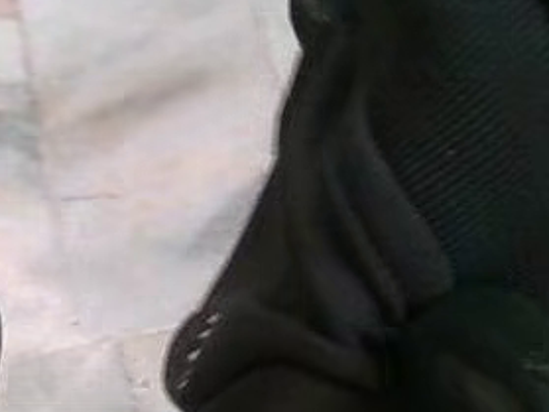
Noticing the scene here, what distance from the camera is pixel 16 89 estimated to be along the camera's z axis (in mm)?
984

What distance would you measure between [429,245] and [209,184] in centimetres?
88.0

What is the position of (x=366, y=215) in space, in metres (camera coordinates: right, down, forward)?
(0.011, 0.002, 0.103)

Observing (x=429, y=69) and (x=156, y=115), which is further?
(x=156, y=115)

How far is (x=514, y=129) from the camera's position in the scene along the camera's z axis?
9.7cm

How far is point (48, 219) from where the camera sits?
90.8 centimetres

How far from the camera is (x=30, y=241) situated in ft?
2.924

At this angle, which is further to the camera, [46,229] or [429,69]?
[46,229]

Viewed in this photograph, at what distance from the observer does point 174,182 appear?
965 mm

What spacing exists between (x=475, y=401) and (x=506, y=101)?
0.037 metres

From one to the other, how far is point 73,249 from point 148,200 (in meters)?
0.111

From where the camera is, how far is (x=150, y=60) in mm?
1046

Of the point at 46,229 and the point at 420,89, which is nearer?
the point at 420,89

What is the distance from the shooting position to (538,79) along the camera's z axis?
0.319 feet

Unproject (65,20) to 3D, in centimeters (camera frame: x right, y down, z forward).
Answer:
(-27.9, -24.6, 105.1)

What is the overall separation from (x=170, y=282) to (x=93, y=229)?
0.368 ft

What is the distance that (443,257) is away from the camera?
0.098 m

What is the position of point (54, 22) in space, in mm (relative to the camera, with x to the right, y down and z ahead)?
(-294, -243, 1046)

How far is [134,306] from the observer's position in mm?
879

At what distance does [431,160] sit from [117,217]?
2.801 ft

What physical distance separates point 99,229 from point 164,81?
0.229 m
